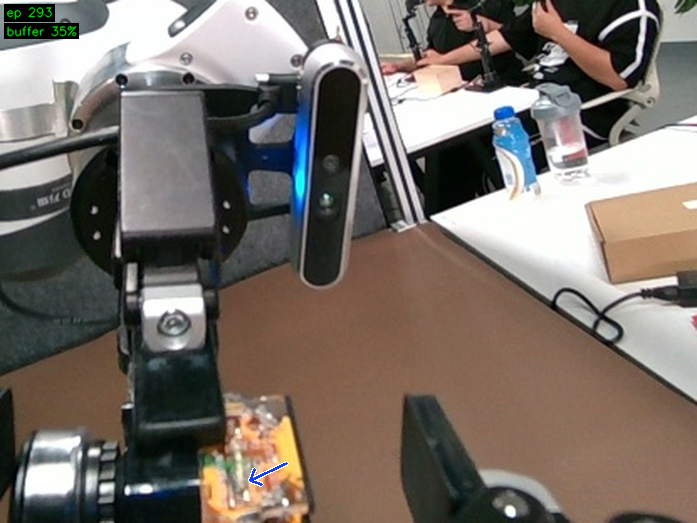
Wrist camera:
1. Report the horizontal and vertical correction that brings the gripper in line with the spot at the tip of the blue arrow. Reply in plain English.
Move 0.9 cm right and 1.5 cm down to align with the spot at the tip of the blue arrow.
